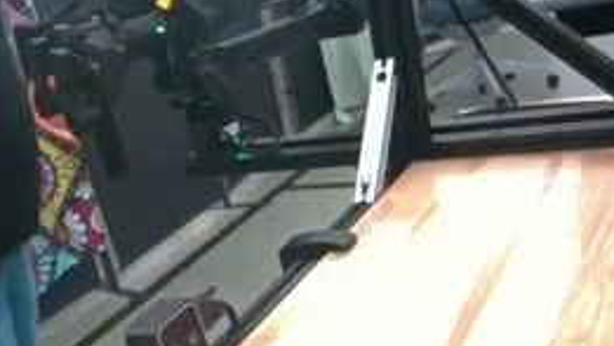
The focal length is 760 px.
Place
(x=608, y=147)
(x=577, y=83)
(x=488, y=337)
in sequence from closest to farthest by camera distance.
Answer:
1. (x=488, y=337)
2. (x=608, y=147)
3. (x=577, y=83)

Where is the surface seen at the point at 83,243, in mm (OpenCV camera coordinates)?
(-844, 262, 2791)

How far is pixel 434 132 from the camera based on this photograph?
0.861m

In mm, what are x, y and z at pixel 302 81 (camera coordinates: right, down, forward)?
(-49, -506, 4437)

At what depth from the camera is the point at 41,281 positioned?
2.585 meters

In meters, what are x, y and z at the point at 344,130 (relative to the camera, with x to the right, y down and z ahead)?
(0.038, -0.046, 0.908)

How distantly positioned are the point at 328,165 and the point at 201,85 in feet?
0.588

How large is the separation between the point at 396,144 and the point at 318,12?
11.64 inches

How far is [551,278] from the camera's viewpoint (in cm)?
53.4

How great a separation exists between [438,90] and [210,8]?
0.277 meters

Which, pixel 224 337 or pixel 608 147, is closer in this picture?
pixel 224 337

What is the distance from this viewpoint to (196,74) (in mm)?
899

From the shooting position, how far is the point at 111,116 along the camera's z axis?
820 mm

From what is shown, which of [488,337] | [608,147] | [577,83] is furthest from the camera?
[577,83]

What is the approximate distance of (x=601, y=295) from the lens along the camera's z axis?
502 mm

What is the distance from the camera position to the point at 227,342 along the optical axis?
1.680 ft

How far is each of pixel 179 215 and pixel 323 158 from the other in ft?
8.295

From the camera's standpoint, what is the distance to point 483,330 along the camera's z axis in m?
0.485

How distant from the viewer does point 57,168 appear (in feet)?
8.855

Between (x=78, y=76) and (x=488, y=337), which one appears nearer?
(x=488, y=337)

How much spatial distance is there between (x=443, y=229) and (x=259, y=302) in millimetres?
168

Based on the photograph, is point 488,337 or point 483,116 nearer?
point 488,337

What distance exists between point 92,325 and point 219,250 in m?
0.689
